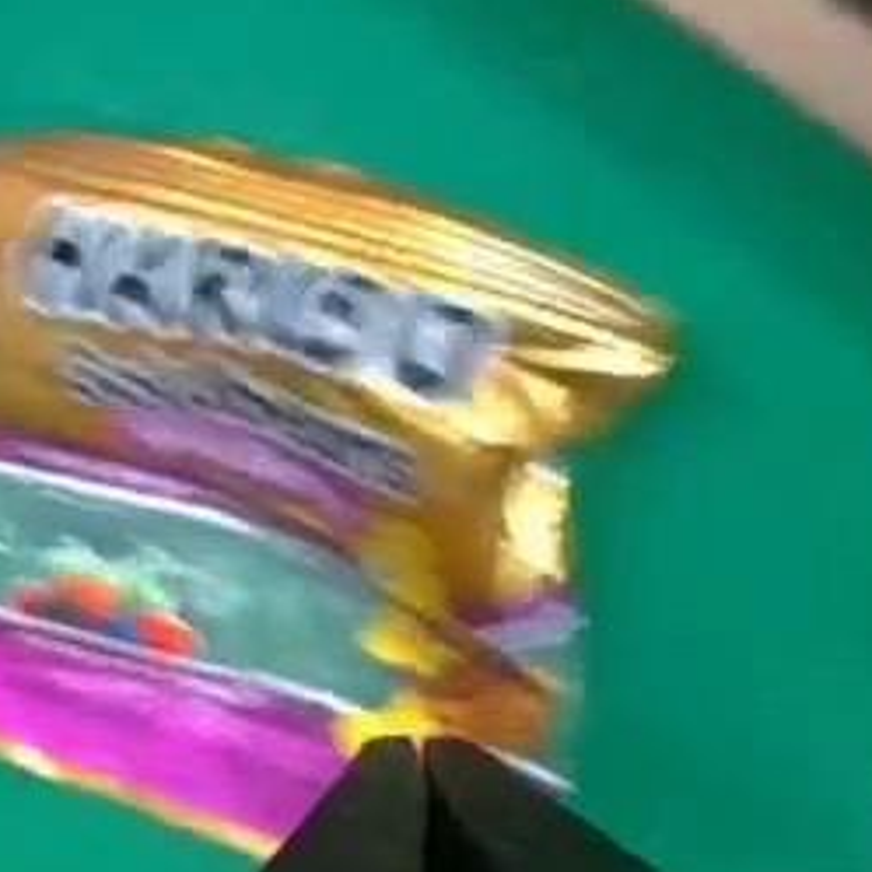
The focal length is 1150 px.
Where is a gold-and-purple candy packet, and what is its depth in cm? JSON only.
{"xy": [274, 485], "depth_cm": 11.4}
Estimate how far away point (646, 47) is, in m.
0.101
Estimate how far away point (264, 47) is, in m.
0.113
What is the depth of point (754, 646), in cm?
10.8
